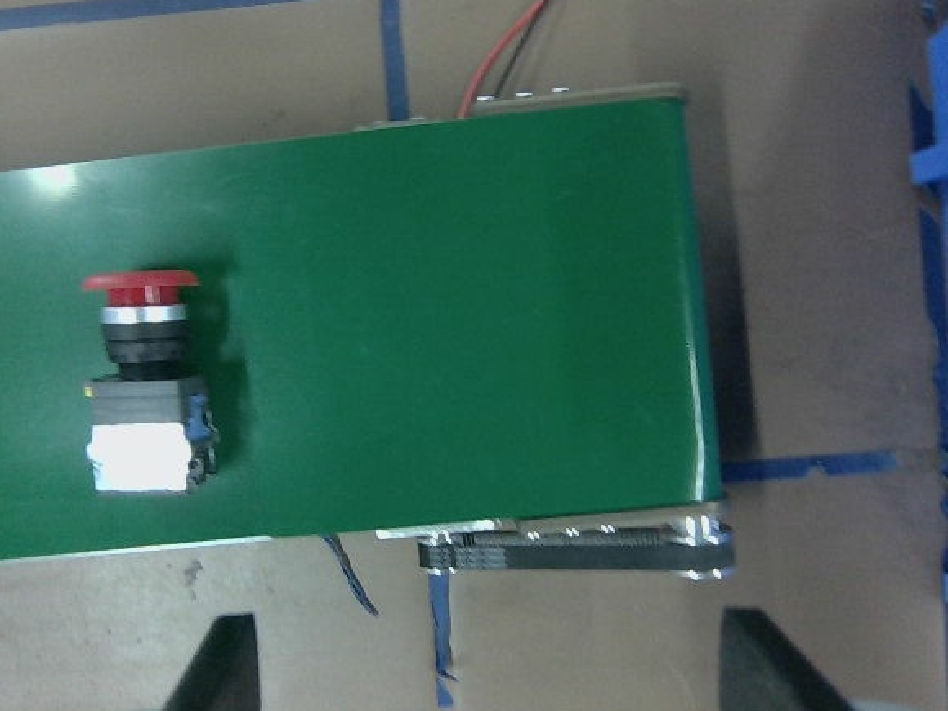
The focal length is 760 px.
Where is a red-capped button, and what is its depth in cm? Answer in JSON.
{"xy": [139, 288], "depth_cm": 27.7}
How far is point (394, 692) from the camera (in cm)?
36.2
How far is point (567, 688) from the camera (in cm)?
35.9
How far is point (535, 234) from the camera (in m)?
0.285
